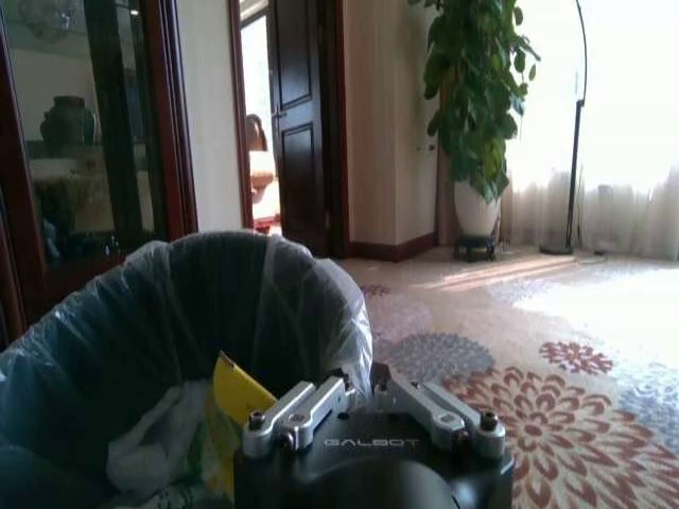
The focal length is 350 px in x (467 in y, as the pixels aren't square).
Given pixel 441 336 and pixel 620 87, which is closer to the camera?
pixel 441 336

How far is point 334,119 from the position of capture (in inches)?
102.30

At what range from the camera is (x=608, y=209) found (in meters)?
2.373

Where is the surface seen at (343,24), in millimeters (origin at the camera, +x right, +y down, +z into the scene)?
(5, -1278, 2477)

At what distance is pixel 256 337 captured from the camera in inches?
9.59

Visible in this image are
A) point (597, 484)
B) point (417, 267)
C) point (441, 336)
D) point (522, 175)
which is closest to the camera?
point (597, 484)

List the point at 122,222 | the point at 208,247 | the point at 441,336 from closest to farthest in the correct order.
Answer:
the point at 208,247
the point at 122,222
the point at 441,336

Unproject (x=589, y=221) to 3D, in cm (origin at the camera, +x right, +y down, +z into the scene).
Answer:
(177.4, -21.7, 245.8)

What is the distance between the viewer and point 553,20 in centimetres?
249.6

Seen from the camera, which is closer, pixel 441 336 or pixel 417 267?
pixel 441 336

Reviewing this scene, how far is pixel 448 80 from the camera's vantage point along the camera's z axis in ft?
7.811

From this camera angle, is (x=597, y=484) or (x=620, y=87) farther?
(x=620, y=87)

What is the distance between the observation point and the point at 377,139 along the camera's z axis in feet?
8.168

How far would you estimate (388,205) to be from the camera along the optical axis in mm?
2499

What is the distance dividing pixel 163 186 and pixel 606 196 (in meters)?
2.730

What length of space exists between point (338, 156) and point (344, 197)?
0.235 meters

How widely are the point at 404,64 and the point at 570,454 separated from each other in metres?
2.144

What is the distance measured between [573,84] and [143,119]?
272.9 centimetres

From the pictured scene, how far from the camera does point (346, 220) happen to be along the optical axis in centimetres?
266.5

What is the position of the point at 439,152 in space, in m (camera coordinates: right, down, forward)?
(0.808, -0.680, 2.864)

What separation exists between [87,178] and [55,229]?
0.494 ft

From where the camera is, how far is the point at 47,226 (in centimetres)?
100.5

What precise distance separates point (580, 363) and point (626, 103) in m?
1.877
